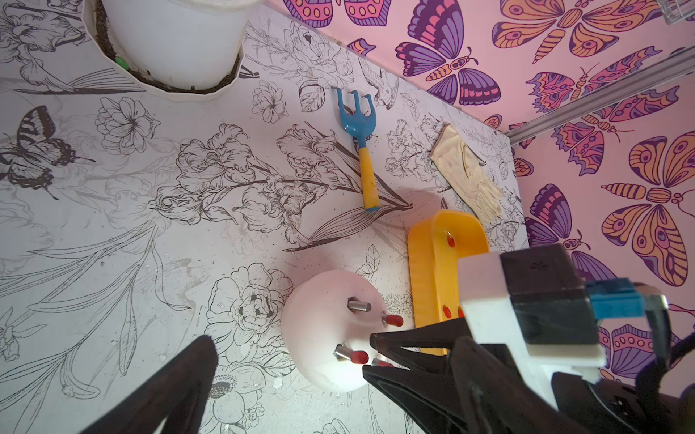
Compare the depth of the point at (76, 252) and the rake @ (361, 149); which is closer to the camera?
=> The point at (76, 252) is in front.
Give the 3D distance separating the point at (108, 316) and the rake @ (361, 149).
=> Approximately 0.374m.
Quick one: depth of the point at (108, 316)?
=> Maybe 0.230m.
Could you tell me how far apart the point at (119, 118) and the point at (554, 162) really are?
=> roughly 0.984m
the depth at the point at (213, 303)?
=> Maybe 0.275m.
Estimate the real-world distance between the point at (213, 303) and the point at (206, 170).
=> Roughly 0.148m.
